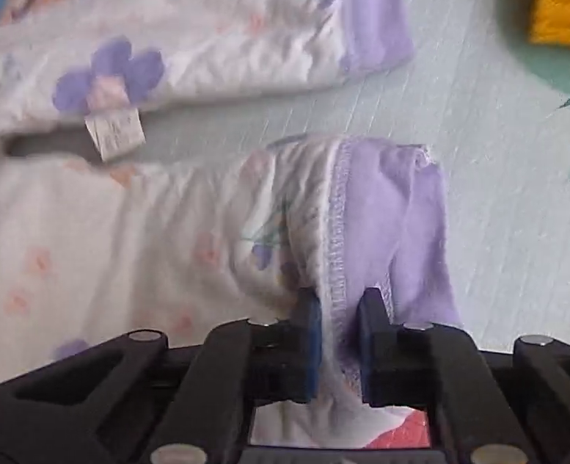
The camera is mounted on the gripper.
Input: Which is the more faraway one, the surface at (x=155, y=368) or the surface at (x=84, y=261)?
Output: The surface at (x=84, y=261)
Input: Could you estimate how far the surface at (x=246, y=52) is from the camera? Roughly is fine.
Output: 208 millimetres
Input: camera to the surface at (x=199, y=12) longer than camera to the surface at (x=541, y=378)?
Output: Yes
